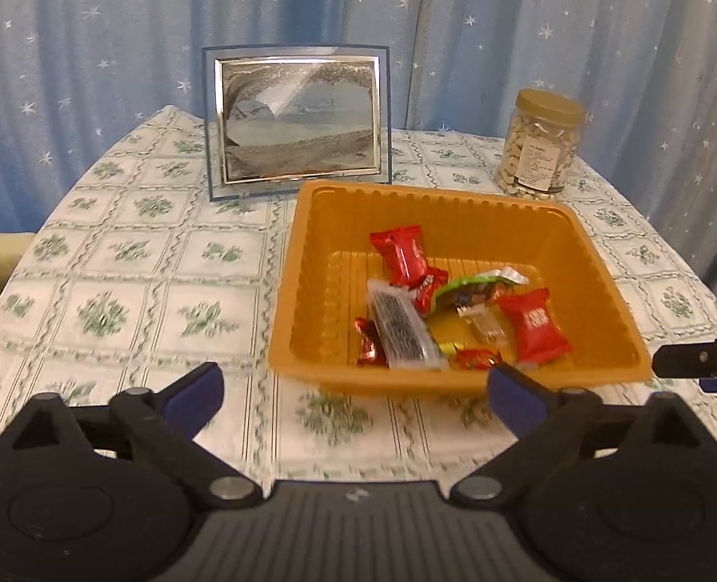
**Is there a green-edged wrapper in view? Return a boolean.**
True

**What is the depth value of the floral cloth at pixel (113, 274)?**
Roughly 35.1 cm

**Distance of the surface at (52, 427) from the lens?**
Roughly 7.4 cm

